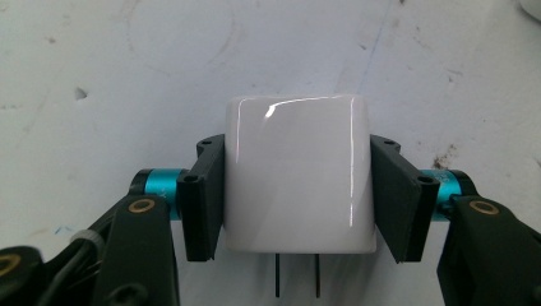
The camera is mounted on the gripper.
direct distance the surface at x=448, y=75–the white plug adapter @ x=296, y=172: 8.9 centimetres
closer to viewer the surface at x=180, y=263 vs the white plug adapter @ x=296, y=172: the white plug adapter @ x=296, y=172
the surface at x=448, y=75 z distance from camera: 11.7 centimetres
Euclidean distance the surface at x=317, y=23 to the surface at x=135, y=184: 10.1 centimetres
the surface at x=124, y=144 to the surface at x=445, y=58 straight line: 14.4 centimetres
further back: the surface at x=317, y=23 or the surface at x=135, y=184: the surface at x=317, y=23
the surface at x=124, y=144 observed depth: 12.0 centimetres
